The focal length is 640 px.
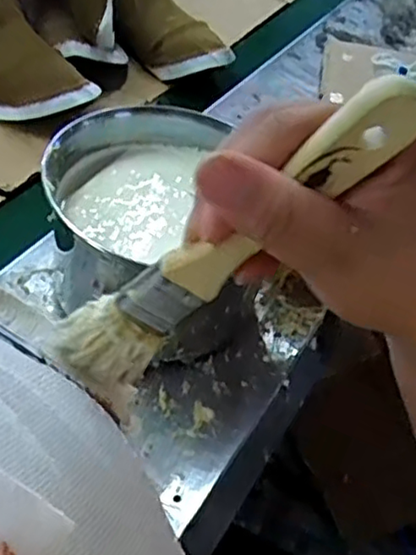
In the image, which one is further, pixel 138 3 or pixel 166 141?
pixel 138 3

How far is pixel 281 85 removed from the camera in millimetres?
782

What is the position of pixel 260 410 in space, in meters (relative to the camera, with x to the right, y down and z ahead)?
(0.038, 0.095, 0.455)

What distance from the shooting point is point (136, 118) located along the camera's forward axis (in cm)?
51.0

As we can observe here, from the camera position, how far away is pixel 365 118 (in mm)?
181

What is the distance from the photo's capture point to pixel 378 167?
0.628 ft

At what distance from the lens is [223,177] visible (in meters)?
0.19

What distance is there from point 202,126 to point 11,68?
1.137 ft

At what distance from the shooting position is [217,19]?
122.8cm

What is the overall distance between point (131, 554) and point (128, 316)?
83 mm

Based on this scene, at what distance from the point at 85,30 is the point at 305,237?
0.69 m

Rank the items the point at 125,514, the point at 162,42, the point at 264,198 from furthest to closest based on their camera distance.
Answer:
the point at 162,42 → the point at 125,514 → the point at 264,198

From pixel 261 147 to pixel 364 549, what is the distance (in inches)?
46.15

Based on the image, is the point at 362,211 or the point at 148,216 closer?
the point at 362,211

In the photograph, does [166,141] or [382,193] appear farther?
[166,141]

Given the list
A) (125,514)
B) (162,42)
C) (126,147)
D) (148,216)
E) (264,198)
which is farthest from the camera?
(162,42)

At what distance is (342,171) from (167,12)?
75.5 cm

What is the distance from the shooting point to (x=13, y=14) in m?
0.76

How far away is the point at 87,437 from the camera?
22.2cm

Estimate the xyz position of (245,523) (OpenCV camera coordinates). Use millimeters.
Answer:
(70, 450, 1167)

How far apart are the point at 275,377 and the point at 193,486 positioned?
0.347ft

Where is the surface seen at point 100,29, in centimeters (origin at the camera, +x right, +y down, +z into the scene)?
(-12.5, -28.9, 76.6)

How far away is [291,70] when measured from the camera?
822 mm
